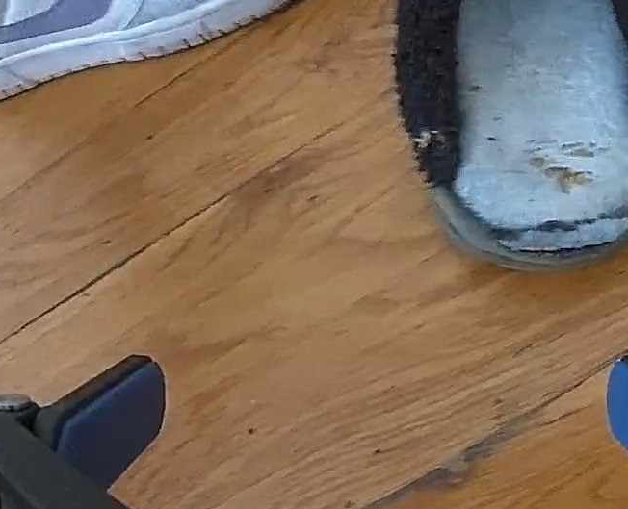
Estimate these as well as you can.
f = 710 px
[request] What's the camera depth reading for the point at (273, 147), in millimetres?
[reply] 273 mm
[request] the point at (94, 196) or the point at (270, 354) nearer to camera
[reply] the point at (270, 354)
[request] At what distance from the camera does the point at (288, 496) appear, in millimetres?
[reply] 239 mm
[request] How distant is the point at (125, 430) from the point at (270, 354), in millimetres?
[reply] 146 mm
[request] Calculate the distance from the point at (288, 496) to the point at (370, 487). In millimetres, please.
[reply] 30 mm
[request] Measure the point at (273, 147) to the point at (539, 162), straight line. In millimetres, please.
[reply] 108 mm
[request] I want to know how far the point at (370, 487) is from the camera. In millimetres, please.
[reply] 231 mm
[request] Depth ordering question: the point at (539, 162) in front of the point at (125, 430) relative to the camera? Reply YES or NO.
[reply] NO
